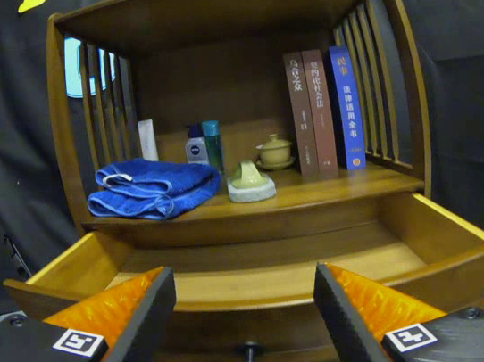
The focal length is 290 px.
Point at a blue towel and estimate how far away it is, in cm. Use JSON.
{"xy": [155, 189], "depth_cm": 42.8}
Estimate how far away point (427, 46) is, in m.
0.830
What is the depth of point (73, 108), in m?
0.974
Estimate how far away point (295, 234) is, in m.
0.503
